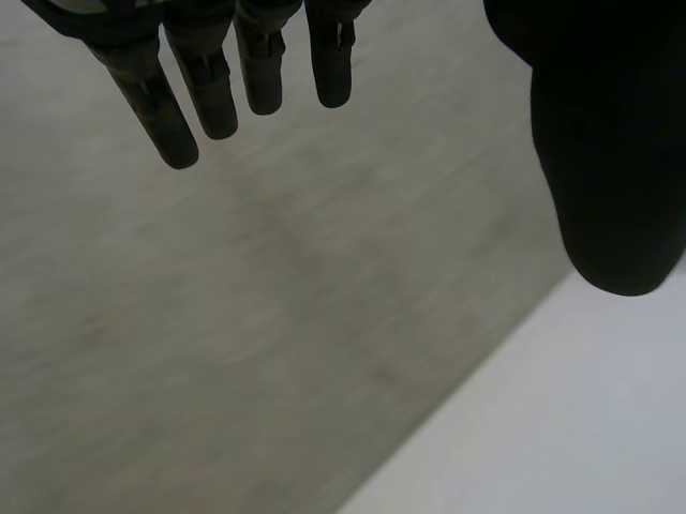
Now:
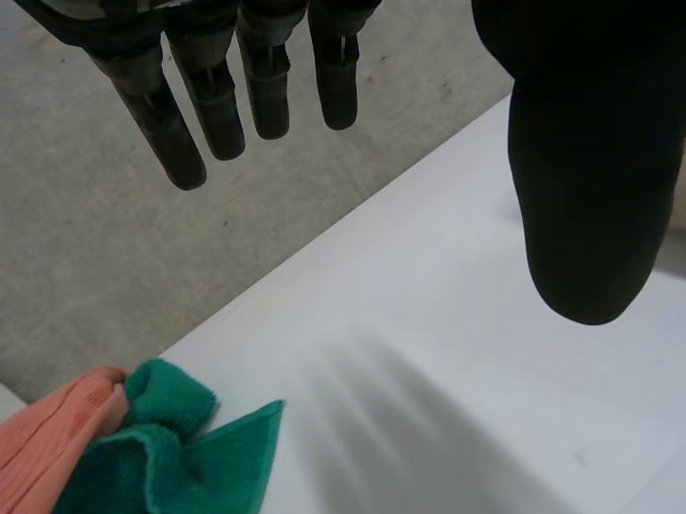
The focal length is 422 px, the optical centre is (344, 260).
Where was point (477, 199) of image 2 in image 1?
[537, 478]
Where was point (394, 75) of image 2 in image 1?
[418, 316]
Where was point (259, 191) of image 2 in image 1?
[296, 448]
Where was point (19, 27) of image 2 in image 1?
[83, 320]
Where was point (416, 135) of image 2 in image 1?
[445, 369]
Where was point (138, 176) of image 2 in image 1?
[174, 448]
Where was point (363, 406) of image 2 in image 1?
out of view
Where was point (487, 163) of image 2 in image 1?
[531, 420]
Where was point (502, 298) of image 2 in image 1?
out of view
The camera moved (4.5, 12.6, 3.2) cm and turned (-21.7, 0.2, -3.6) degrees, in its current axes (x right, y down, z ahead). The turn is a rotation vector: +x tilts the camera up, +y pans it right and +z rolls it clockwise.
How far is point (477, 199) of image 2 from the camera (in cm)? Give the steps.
Match in image 1: (537, 478)
Lens distortion: small
Without the rotation = (537, 478) rotated by (21.7, -0.2, 3.6) degrees = (506, 311)
Shift in y = 311 − 199 = 112 px
Pixels from centre = 311 − 260 = 51 px
Depth = (focal length × move down − pixels from centre × move ahead) / shift = (422 × 12.6 − 51 × 3.2) / 112 = (5317.2 − 163.2) / 112 = 5154 / 112 = 46.0 cm
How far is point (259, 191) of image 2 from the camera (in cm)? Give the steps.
Match in image 1: (296, 448)
Lens distortion: small
Without the rotation = (296, 448) rotated by (21.7, -0.2, 3.6) degrees = (293, 274)
Shift in y = 274 − 191 = 83 px
Pixels from centre = 274 − 260 = 14 px
Depth = (focal length × move down − pixels from centre × move ahead) / shift = (422 × 12.6 − 14 × 3.2) / 83 = (5317.2 − 44.8) / 83 = 5272.4 / 83 = 63.5 cm
